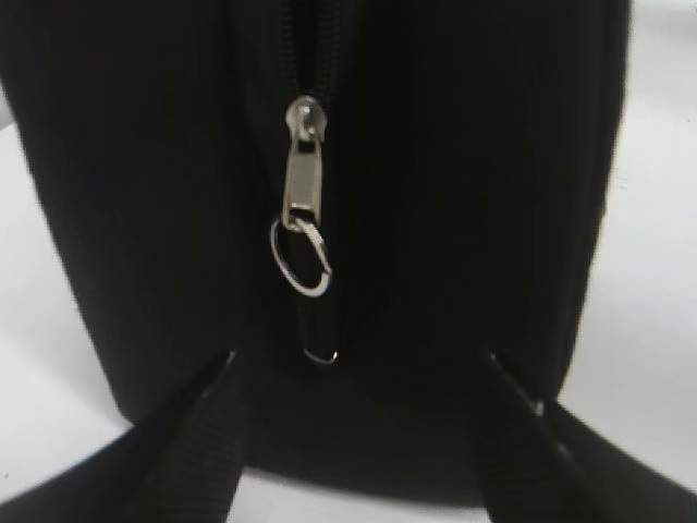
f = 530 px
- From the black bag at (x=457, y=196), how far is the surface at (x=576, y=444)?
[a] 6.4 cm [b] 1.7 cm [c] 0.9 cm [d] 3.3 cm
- a
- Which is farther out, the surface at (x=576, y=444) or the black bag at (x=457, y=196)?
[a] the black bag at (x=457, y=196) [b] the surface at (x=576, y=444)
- a
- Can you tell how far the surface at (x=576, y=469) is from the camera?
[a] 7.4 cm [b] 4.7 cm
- a
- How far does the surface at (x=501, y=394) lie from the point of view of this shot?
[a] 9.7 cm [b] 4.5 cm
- a
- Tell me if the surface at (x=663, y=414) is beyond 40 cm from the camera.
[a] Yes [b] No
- b
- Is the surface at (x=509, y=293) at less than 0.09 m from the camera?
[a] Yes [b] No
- b
